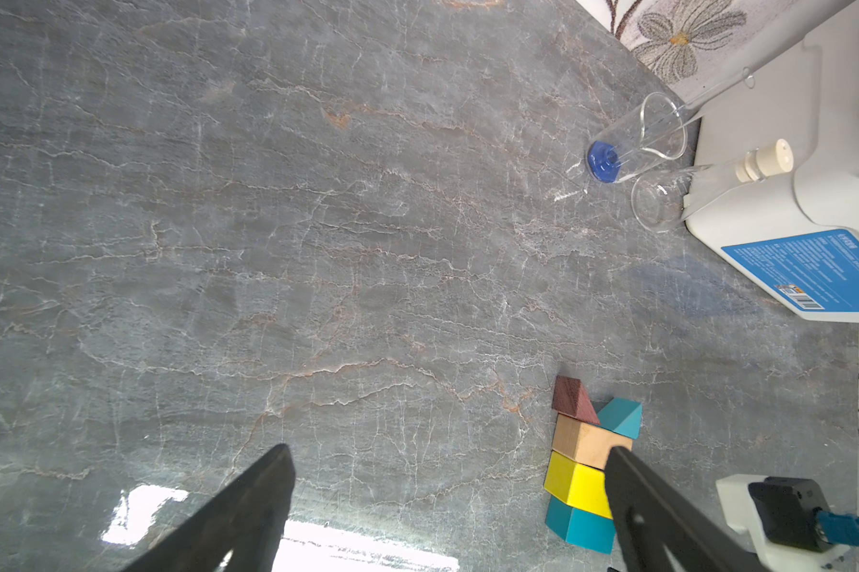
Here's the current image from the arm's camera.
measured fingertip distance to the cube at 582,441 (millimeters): 208
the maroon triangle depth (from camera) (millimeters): 271
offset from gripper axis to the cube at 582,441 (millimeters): right: 110, down: 135
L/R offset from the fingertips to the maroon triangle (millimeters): right: 105
